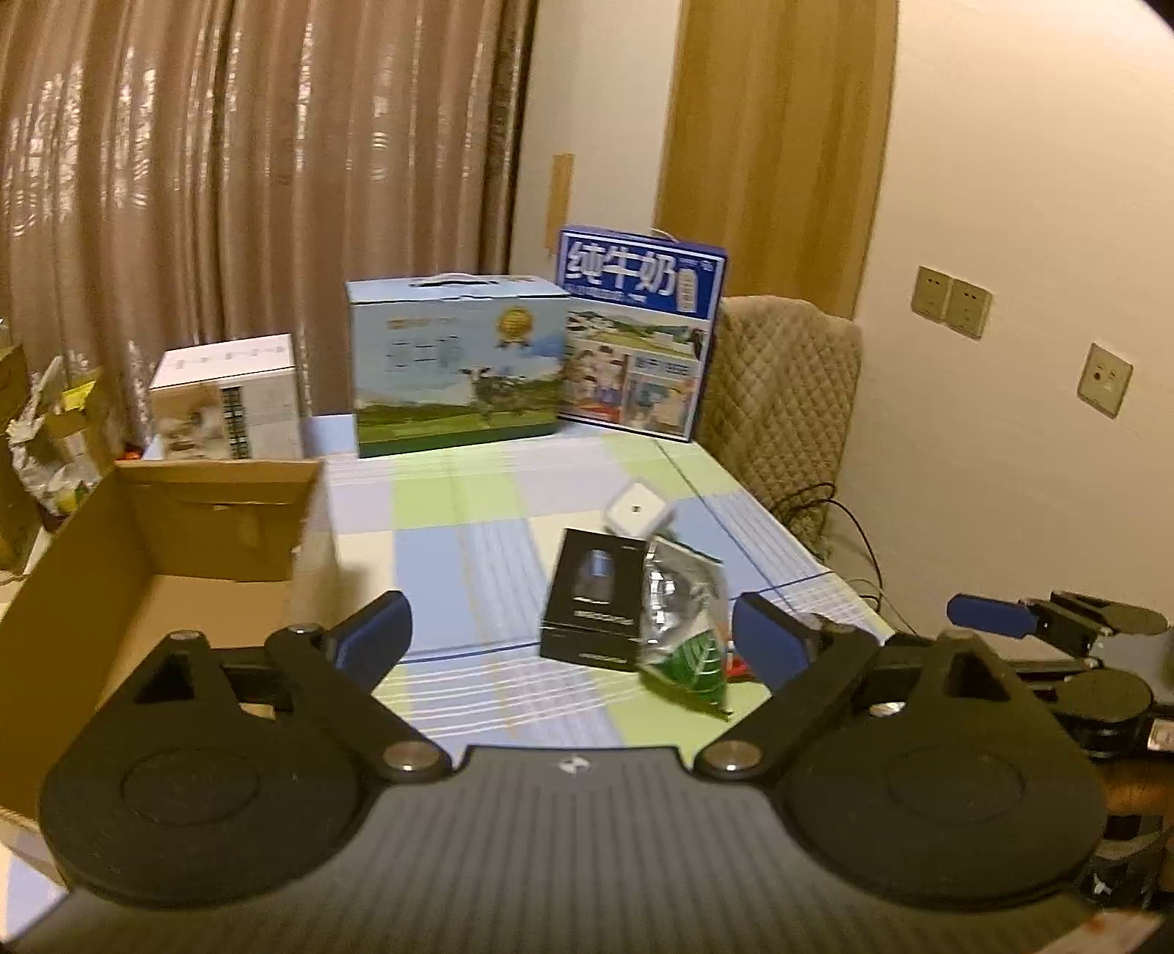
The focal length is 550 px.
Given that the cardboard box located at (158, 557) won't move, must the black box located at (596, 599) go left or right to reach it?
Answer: Left.
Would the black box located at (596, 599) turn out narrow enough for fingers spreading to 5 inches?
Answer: Yes.
